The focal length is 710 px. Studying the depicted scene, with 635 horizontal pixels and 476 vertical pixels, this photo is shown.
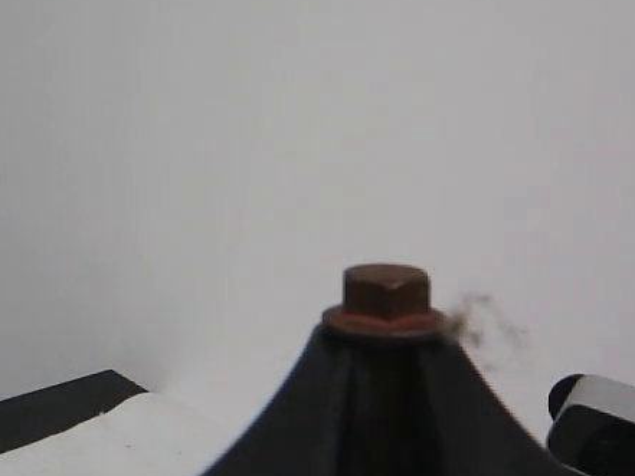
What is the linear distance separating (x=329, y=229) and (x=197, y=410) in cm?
28.0

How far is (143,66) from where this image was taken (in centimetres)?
85.4

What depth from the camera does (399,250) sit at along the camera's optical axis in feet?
2.434

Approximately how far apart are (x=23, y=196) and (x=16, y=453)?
1.250ft

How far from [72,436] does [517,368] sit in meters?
0.441

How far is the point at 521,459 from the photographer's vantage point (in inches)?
3.06

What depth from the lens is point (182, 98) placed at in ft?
2.748

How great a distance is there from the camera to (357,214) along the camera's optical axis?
76.0cm

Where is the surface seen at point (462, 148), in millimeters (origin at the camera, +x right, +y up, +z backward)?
(144, 88, -693)

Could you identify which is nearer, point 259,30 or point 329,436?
point 329,436

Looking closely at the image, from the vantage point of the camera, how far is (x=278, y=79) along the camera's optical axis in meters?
0.778

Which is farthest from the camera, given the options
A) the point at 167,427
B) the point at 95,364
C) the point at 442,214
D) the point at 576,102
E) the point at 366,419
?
the point at 95,364

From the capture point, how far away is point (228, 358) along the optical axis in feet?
2.811

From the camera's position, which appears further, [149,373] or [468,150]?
[149,373]

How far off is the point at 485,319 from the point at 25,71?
0.655 m

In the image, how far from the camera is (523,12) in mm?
639

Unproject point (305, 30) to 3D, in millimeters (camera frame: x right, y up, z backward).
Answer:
(-13, 223, -751)

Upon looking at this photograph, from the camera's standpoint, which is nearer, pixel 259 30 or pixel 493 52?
pixel 493 52

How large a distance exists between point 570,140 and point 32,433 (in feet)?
1.910

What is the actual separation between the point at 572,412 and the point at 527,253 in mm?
479

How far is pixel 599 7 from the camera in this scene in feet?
1.994

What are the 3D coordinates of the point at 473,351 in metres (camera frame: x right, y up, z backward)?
(0.156, -0.114, -0.716)

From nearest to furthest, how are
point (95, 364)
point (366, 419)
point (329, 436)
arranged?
point (329, 436) → point (366, 419) → point (95, 364)
